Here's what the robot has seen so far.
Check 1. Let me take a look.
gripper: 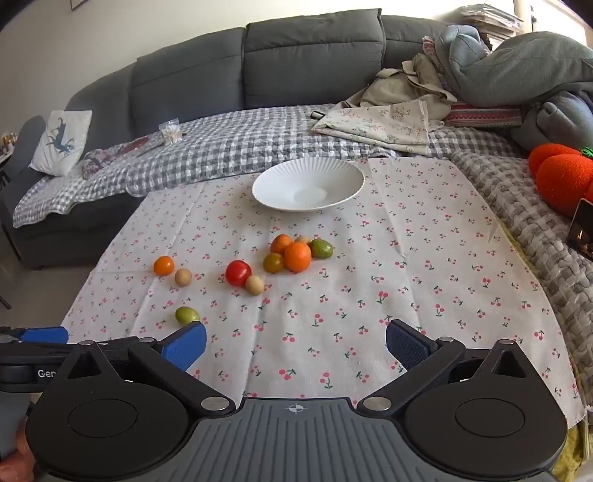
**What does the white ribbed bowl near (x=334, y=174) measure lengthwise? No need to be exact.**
about 21 cm

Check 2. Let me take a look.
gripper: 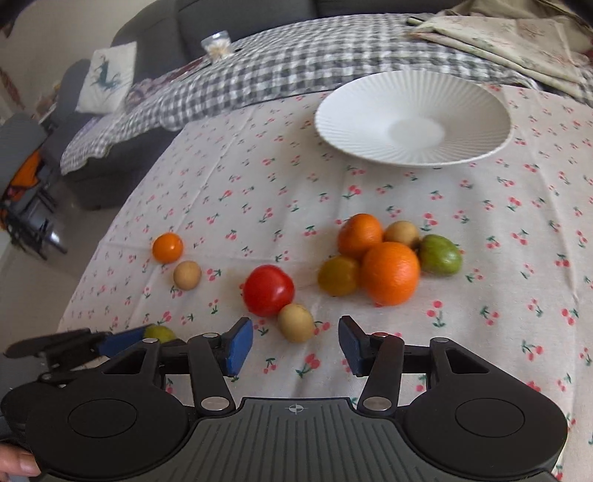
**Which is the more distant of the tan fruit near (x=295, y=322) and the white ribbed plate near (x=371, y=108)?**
the white ribbed plate

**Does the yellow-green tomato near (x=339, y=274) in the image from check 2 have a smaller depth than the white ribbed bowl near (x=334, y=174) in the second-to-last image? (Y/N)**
Y

